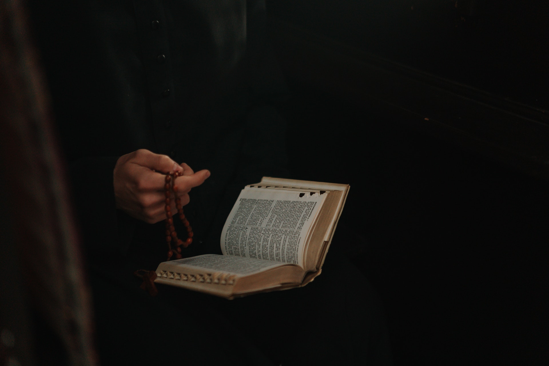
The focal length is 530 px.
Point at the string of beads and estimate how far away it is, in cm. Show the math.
Pixel: (169, 219)
Endpoints: (171, 174), (178, 258)
Apparent size = √((178 − 171)² + (258 − 174)²) = 84 px
True size ≈ 10.1 cm
Distance = focal length × true size / apparent size = 530 × 10.1 / 84 = 63.7 cm
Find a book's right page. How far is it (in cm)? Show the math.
Pixel: (271, 224)
Endpoints: (220, 240), (327, 195)
Apparent size = √((327 − 220)² + (240 − 195)²) = 116 px
True size ≈ 13.8 cm
Distance = focal length × true size / apparent size = 530 × 13.8 / 116 = 63.1 cm
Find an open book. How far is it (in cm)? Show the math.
Pixel: (265, 241)
Endpoints: (158, 282), (347, 191)
Apparent size = √((347 − 158)² + (282 − 191)²) = 210 px
True size ≈ 23.9 cm
Distance = focal length × true size / apparent size = 530 × 23.9 / 210 = 60.3 cm
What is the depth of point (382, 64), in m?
0.857
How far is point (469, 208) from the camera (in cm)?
74.3
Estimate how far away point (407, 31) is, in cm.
80.6
